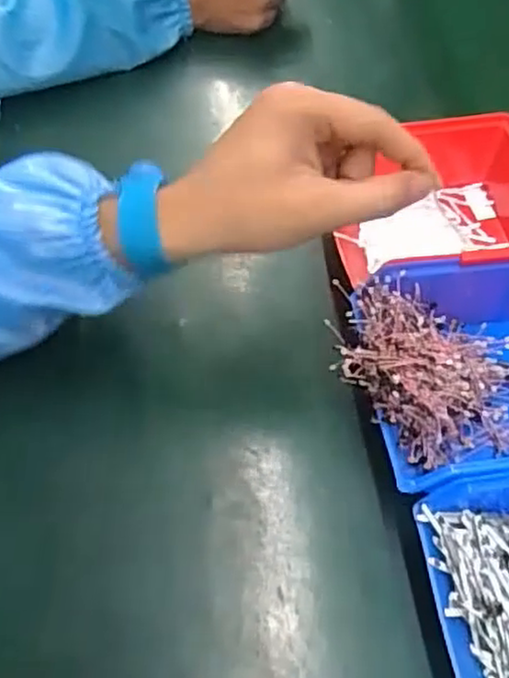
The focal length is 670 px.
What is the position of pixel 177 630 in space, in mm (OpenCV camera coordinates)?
(-36, 135, 344)

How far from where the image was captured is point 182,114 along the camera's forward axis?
1.919ft

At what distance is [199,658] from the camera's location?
0.34m

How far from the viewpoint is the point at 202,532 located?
367mm

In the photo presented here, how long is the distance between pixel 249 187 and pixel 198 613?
0.21 meters

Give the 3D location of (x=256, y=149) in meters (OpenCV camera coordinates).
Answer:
(0.001, -0.089, 0.303)

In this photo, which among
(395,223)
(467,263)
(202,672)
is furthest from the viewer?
(395,223)

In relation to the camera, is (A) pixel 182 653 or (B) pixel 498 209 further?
(B) pixel 498 209

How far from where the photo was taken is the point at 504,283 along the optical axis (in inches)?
15.55

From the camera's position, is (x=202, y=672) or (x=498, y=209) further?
(x=498, y=209)

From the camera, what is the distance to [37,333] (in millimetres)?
378

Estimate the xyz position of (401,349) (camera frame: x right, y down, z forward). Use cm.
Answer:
(8.0, 0.3, 36.7)

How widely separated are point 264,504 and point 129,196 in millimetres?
177

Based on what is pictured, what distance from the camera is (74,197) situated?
1.080ft

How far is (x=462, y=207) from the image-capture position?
18.85 inches

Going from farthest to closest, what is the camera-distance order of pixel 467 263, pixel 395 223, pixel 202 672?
pixel 395 223 → pixel 467 263 → pixel 202 672

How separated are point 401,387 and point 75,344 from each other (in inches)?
7.88

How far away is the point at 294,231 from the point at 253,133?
0.162 feet

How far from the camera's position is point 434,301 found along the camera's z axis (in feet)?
1.31

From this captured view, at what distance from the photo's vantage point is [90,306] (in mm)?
352

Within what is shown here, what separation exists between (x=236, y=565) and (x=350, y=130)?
0.23 m

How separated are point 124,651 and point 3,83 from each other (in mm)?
405

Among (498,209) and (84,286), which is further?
(498,209)
